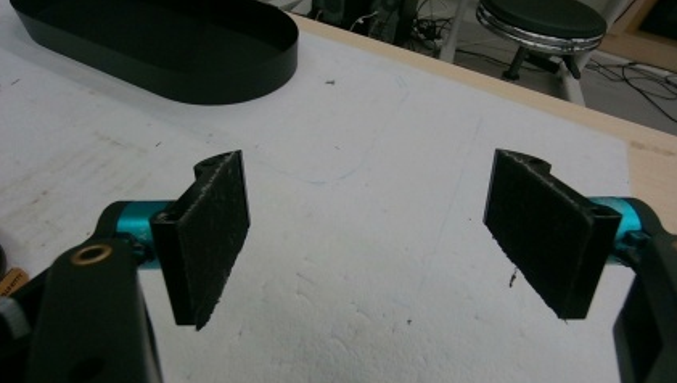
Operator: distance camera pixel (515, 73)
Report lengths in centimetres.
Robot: 103.3 cm.
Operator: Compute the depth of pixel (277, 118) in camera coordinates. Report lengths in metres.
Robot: 0.286 m.
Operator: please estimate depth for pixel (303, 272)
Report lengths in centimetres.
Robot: 19.3 cm.
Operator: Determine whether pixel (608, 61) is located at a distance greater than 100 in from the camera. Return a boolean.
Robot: False
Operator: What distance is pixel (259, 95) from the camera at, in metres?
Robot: 0.302 m.
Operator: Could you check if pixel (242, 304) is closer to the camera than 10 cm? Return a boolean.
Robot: False
